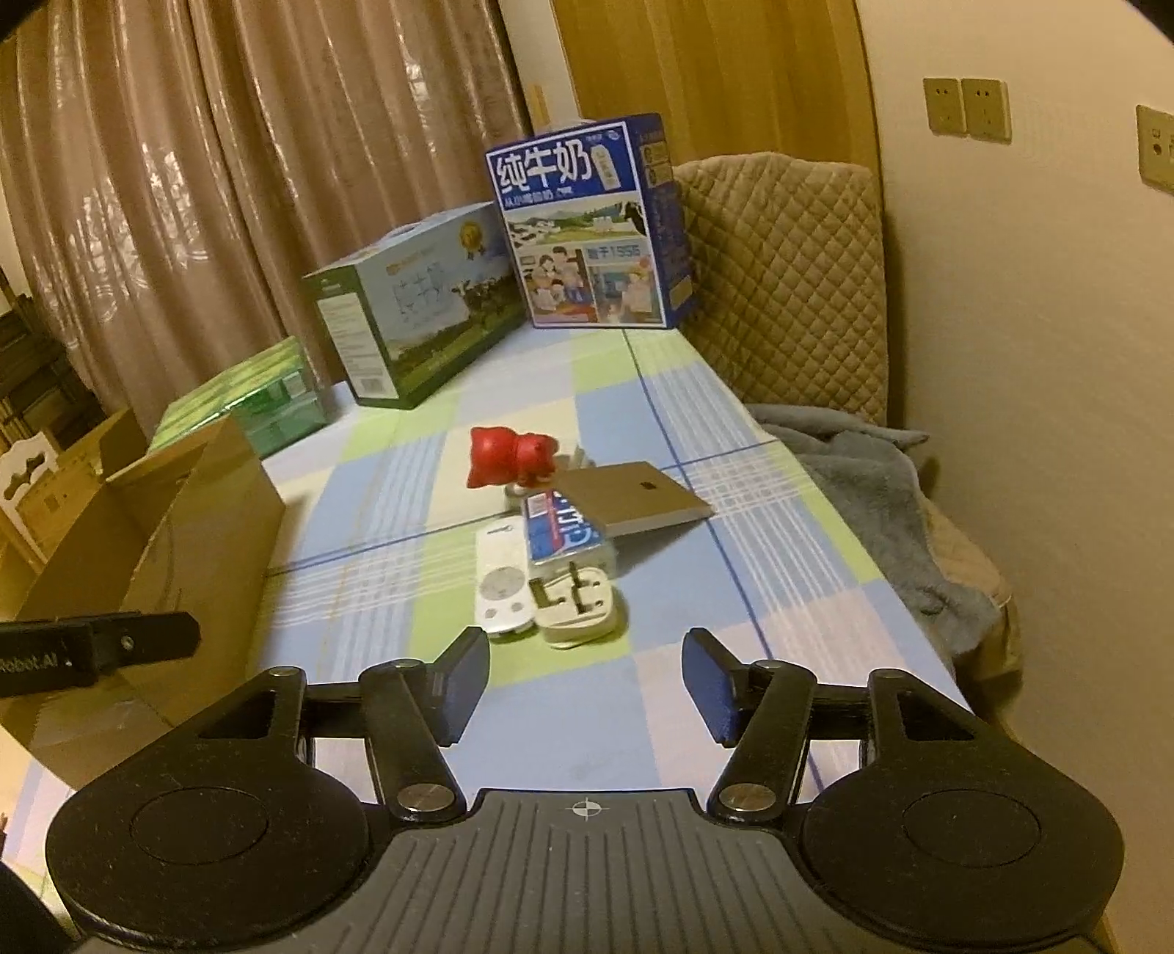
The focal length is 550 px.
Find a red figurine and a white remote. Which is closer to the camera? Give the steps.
Red figurine: at (503, 455), depth ≈ 41.6 cm
White remote: at (503, 601), depth ≈ 35.5 cm
Comparison: 35.5 < 41.6
Closer to the camera: white remote
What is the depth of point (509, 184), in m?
0.64
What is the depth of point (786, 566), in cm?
34.1
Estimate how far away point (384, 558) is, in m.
0.45
